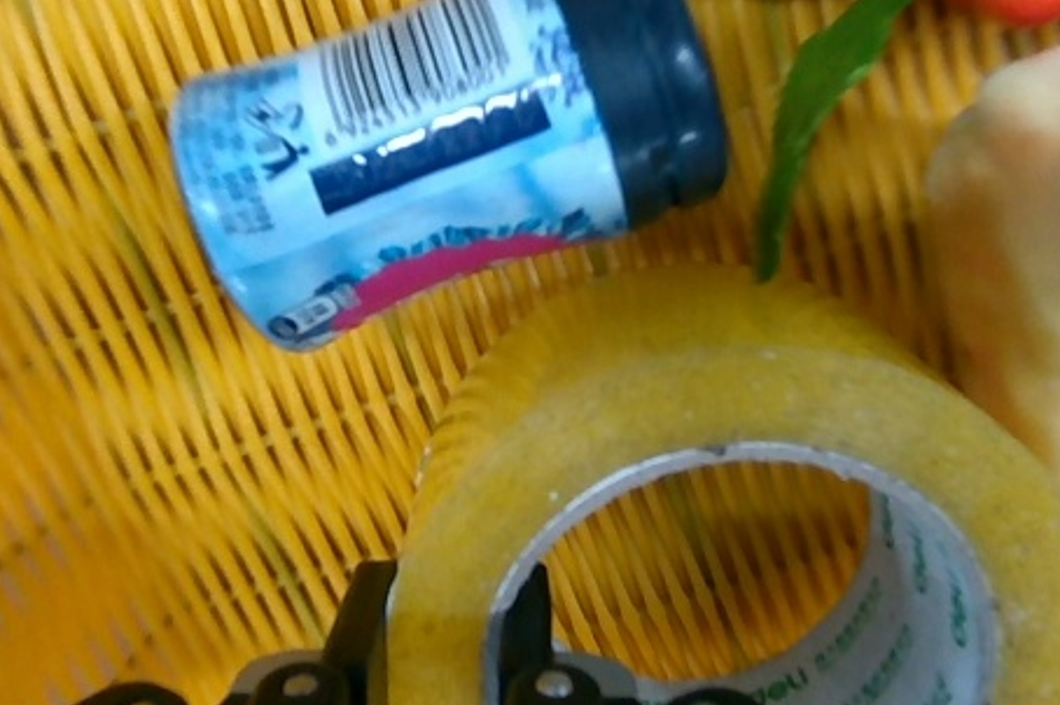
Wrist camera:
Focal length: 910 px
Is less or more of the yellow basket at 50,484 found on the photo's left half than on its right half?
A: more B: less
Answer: A: more
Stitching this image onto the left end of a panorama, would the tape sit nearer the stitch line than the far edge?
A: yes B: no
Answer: A: yes
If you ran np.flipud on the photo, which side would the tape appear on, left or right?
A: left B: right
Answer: B: right
